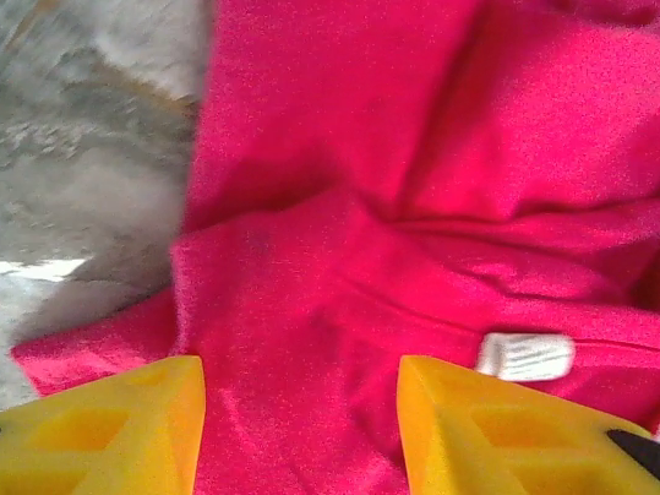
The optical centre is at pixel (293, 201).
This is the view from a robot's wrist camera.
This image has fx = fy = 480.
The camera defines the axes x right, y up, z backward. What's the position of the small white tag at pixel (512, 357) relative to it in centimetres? (6.4, -4.6, -14.0)
